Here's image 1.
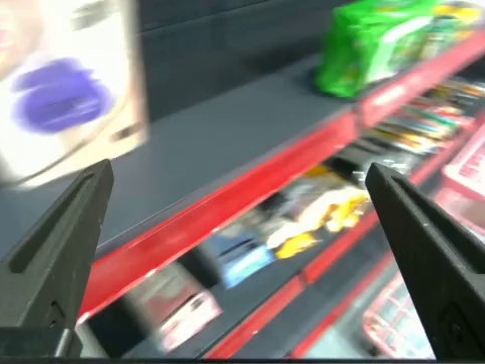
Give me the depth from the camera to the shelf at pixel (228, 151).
0.385 metres
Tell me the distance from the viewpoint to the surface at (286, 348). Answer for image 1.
1.020 metres
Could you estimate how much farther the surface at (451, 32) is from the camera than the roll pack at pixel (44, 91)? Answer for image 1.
0.312 metres
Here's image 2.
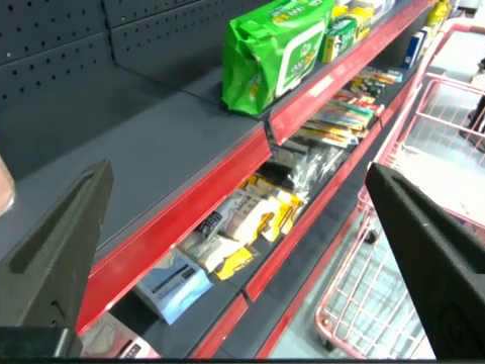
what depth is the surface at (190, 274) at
0.681 metres
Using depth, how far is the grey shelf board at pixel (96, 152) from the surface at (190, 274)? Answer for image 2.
0.386 metres
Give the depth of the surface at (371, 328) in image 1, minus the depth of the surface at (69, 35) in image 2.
0.594 metres
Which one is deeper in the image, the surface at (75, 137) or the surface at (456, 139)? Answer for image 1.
the surface at (456, 139)
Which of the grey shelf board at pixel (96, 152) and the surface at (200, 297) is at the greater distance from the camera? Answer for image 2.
the surface at (200, 297)
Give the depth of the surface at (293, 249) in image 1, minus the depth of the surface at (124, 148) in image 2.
0.403 metres
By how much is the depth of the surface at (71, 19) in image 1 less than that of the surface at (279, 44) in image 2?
0.104 metres
